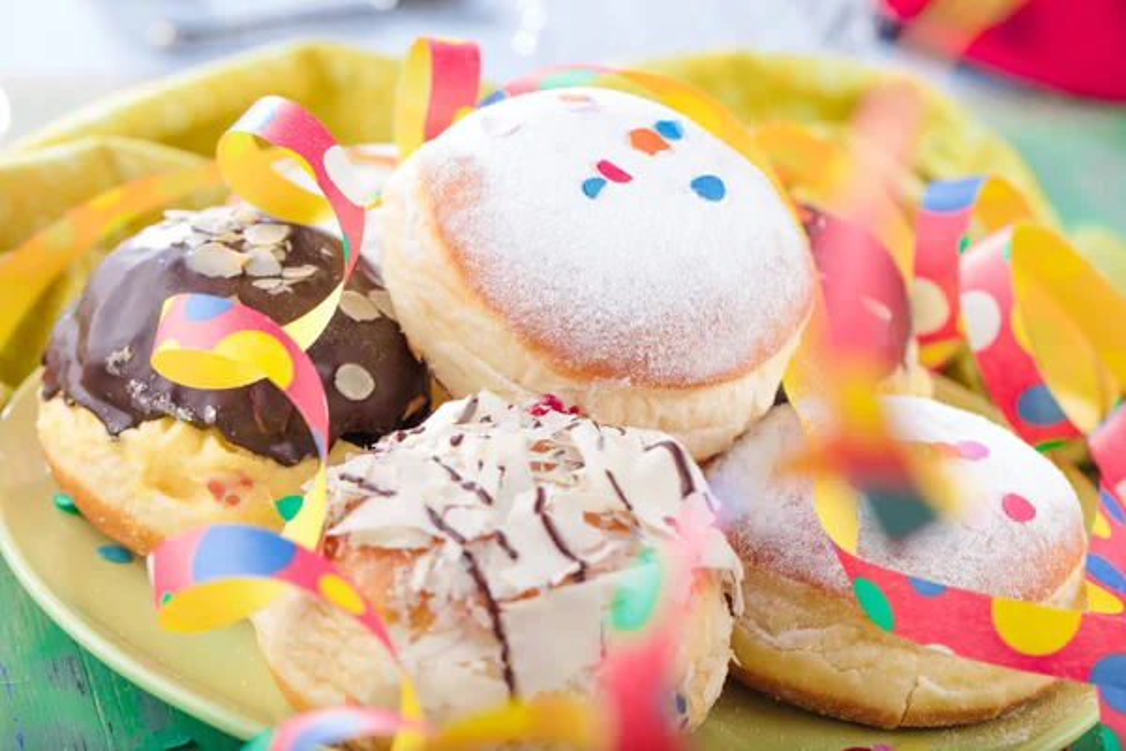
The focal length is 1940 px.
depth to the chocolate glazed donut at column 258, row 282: 17 inches.
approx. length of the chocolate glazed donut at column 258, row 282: 3 inches.
